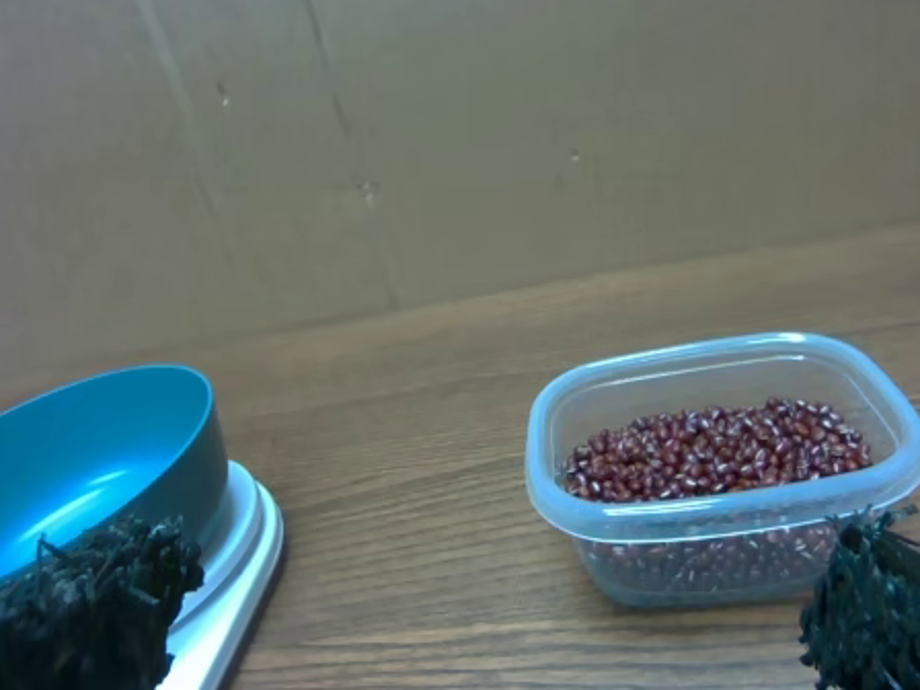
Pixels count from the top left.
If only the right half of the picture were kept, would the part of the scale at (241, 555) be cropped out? Yes.
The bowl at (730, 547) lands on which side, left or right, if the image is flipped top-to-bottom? Right.
